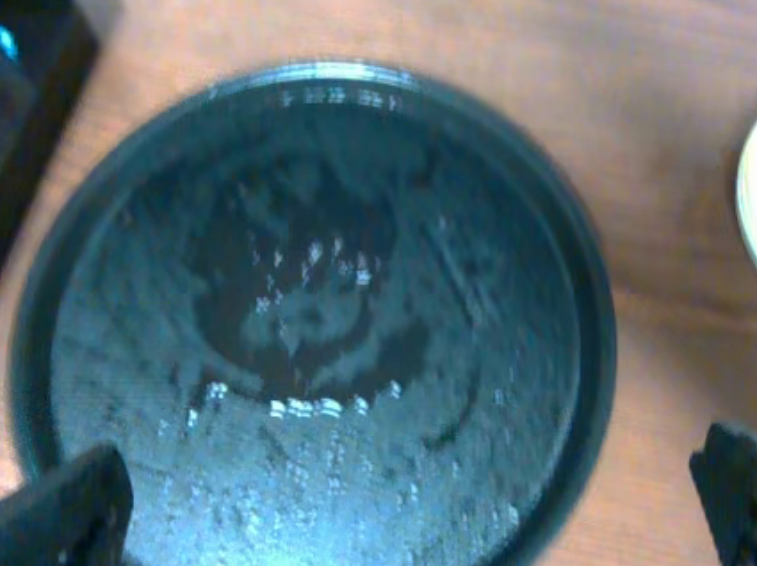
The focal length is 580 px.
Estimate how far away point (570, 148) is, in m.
0.39
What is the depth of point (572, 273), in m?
0.36
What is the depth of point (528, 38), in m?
0.41
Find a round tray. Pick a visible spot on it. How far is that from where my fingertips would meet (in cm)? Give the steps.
Where the fingertips would meet: pixel (396, 482), depth ≈ 9.5 cm
Round tray: pixel (314, 323), depth ≈ 36.2 cm
Ahead = object depth − fingertip depth = 36.2 − 9.5 = 26.7 cm
Right of the fingertips ≈ -5.2 cm
Down from the fingertips ≈ -0.2 cm
Total distance = √(ahead² + right² + down²) = √(26.7² + (-5.2)² + (-0.2)²) = 27.2 cm
